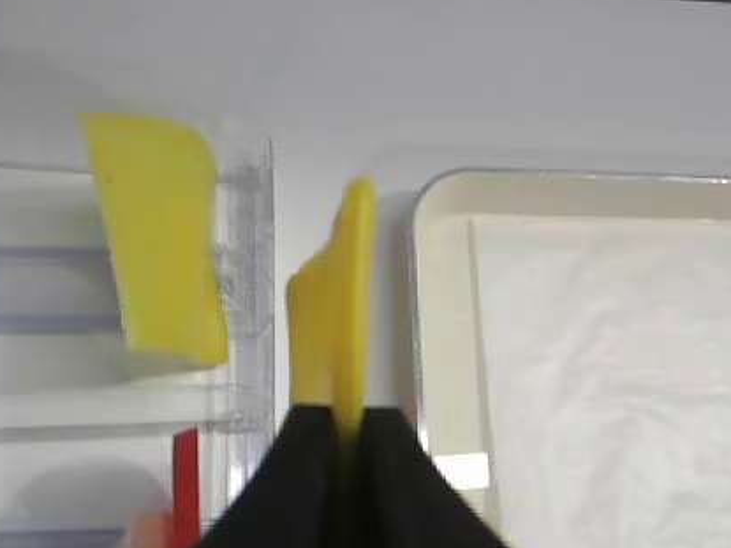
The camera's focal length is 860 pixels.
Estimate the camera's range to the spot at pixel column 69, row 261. 13 in
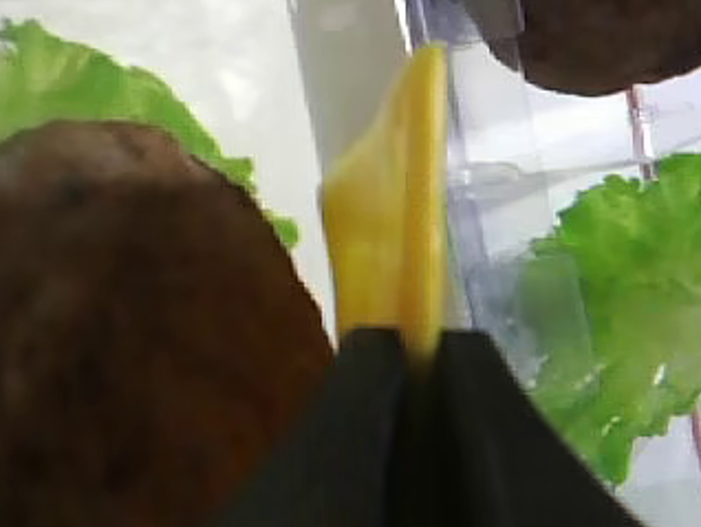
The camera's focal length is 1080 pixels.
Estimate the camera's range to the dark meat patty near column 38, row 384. 5 in
